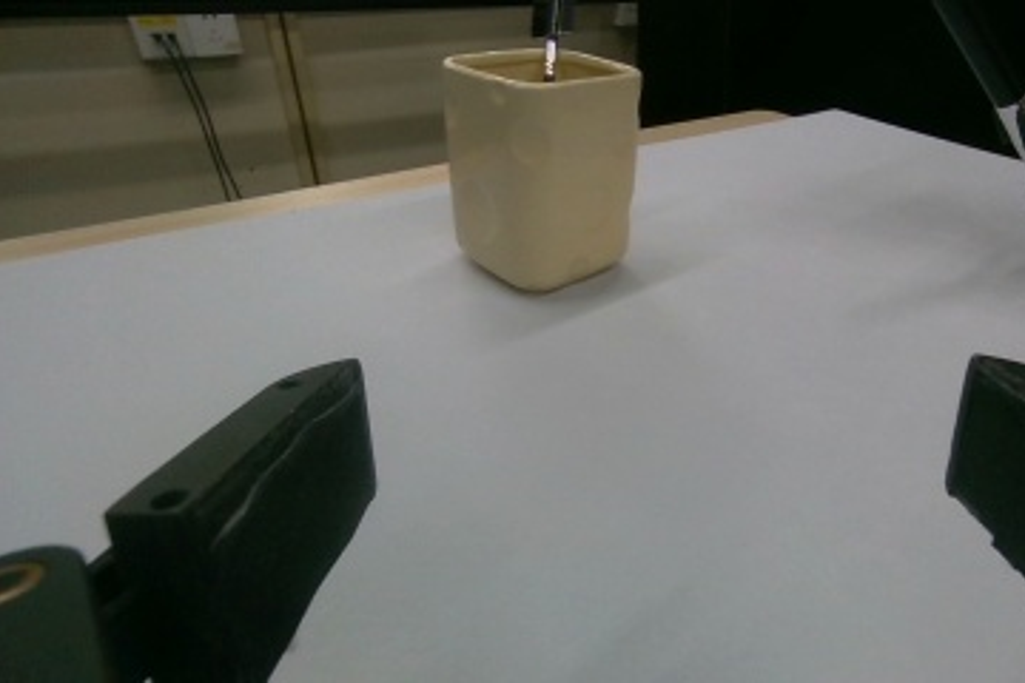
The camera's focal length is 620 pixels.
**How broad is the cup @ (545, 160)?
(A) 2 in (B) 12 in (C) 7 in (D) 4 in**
D

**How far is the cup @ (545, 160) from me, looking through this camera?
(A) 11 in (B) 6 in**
A

